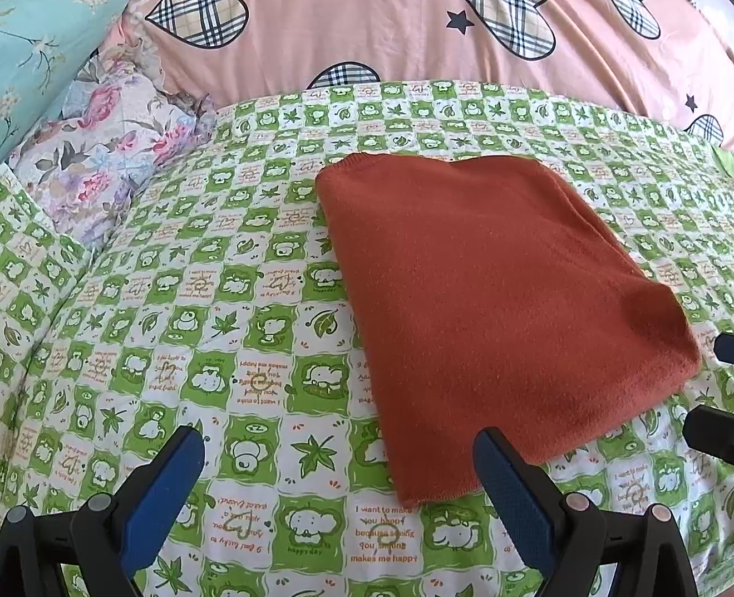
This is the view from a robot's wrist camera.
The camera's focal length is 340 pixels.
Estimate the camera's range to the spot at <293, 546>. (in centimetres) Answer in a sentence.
I'd say 14.6 centimeters.
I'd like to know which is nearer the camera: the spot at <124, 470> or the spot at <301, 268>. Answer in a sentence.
Pretty sure it's the spot at <124, 470>.
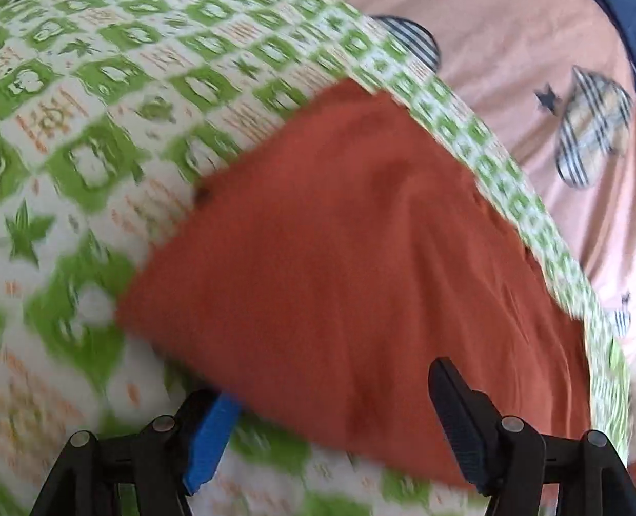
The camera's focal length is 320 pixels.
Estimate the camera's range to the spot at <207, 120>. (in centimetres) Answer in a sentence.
I'd say 16.2 centimeters.
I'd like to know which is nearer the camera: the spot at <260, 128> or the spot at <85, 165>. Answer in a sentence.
Pretty sure it's the spot at <85, 165>.
